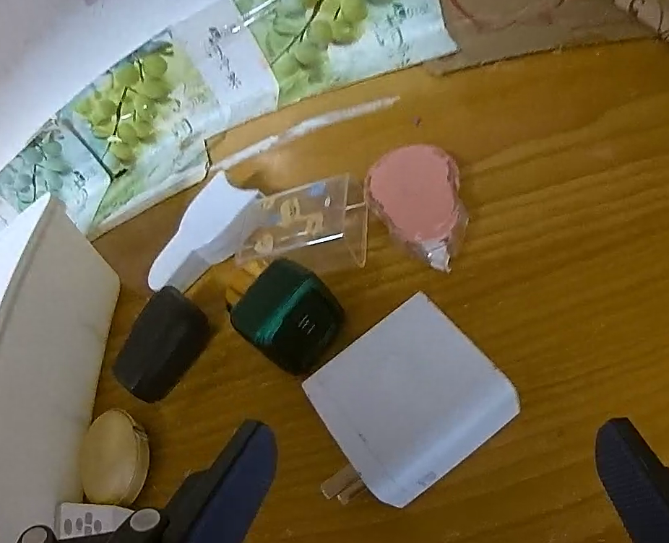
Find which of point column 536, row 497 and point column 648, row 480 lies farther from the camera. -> Point column 536, row 497
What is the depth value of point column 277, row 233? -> 0.211 m
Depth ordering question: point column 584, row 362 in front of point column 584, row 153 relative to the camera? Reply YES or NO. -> YES
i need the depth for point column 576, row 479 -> 0.121 m
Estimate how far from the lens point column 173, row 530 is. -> 0.072 m
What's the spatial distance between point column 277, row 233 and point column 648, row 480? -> 0.181 m
